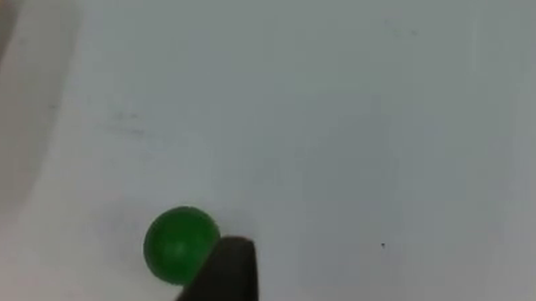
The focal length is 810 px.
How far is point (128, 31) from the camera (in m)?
0.606
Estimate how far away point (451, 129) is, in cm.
56.7
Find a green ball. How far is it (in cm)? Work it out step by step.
Pixel: (183, 234)
Opposite edges: (157, 275), (200, 210)
Span in pixels = √((200 - 157)² + (275 - 210)²) = 78 px
Real span ≈ 4.3 cm
Depth = focal length · real span / span in pixels = 810 · 4.3 / 78 = 44.7 cm
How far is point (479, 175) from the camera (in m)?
0.545
